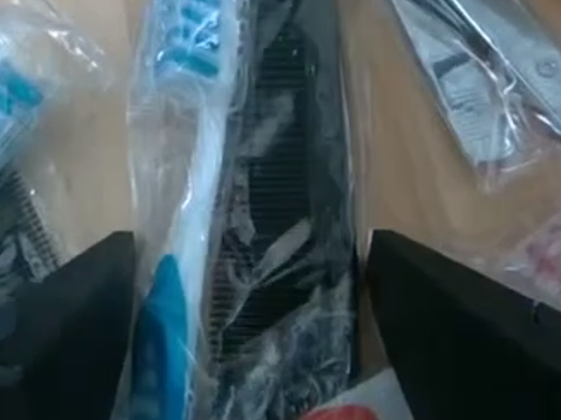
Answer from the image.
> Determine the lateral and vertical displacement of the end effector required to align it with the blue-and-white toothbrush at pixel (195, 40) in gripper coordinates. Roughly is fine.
It's 1 centimeter to the left and 4 centimeters up in the gripper's frame.
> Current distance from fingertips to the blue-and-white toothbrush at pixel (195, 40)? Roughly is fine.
It measures 4 centimeters.
